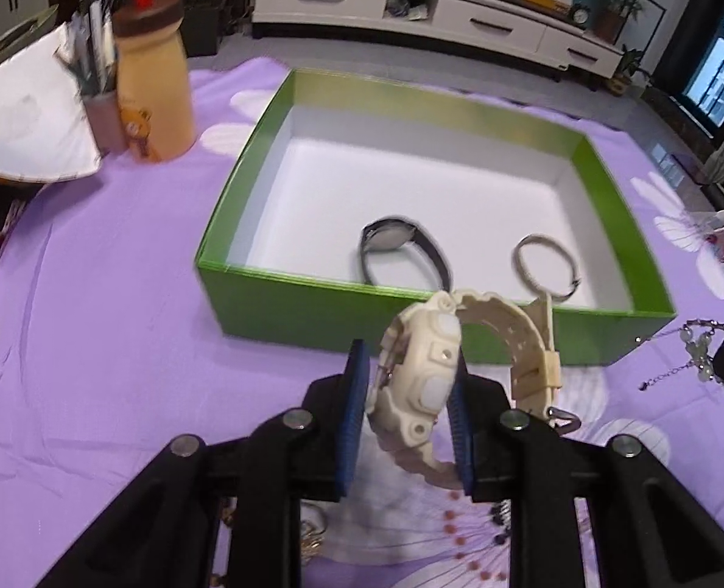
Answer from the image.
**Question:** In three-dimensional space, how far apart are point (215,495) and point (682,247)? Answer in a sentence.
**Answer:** I get 505 millimetres.

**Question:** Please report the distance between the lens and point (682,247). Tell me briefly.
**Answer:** Close to 331 millimetres.

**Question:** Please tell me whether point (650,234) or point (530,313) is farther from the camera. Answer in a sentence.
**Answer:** Point (650,234) is deeper.

